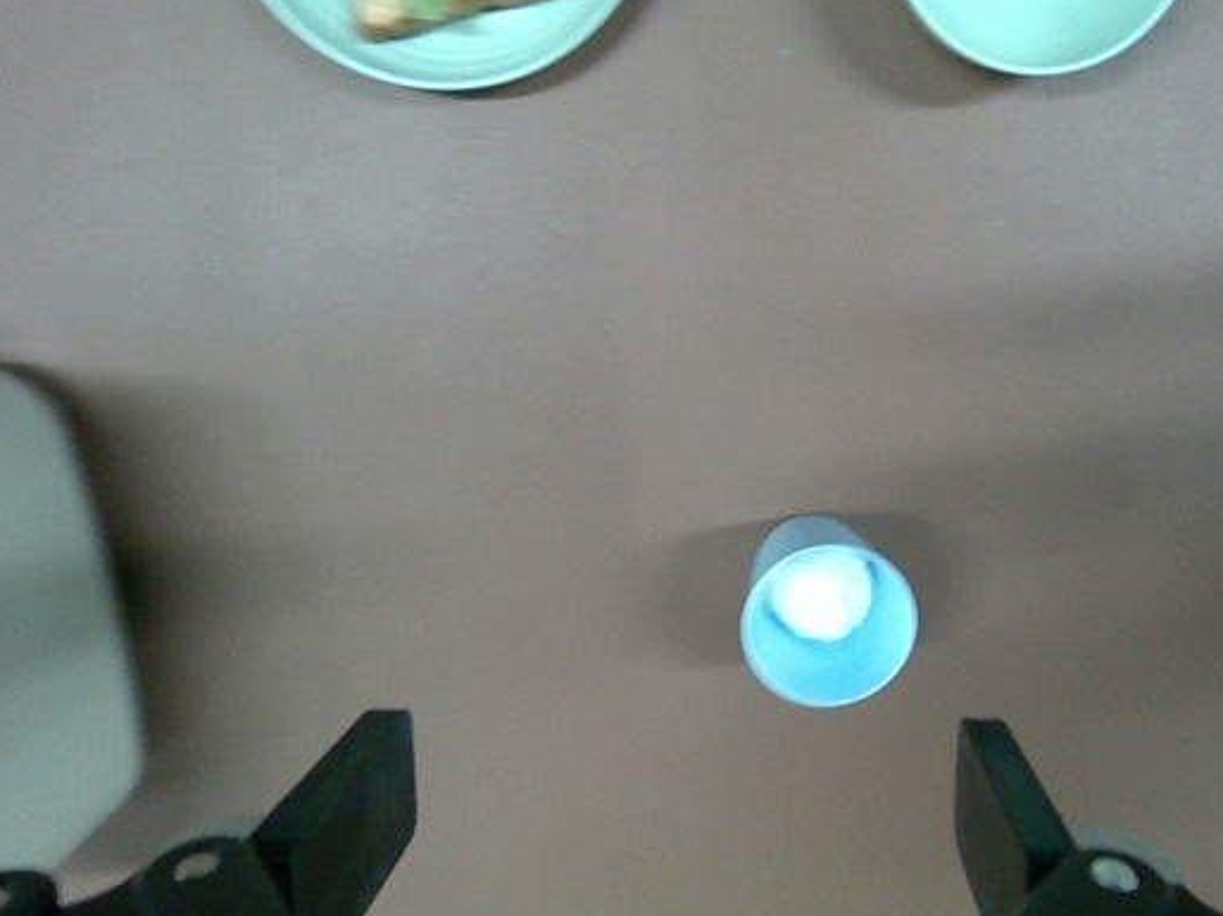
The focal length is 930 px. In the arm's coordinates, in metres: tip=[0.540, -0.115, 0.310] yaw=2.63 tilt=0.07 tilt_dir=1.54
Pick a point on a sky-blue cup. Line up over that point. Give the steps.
Sky-blue cup: pixel (829, 612)
Where the gripper would land: (706, 448)
Gap right in the picture ≈ 0.059 m
Gap up in the picture ≈ -0.079 m
Picture right, in the arm's axes = (cos(yaw), sin(yaw)) = (cos(2.63), sin(2.63)) = (-0.872, 0.490)
Picture up, in the arm's axes = (-sin(yaw), cos(yaw)) = (-0.490, -0.872)
Move = gap right × picture right + gap up × picture up = 0.059 × (-0.872, 0.490) + (-0.079) × (-0.490, -0.872) = (-0.013, 0.098) m
Goal = tip + move = (0.540, -0.115) + (-0.013, 0.098) = (0.527, -0.017) m
Length of the move = √((-0.013)² + 0.098²) = 0.099 m
Already lined up (within 0.02 m)? 0.099 ≥ 0.02, so no
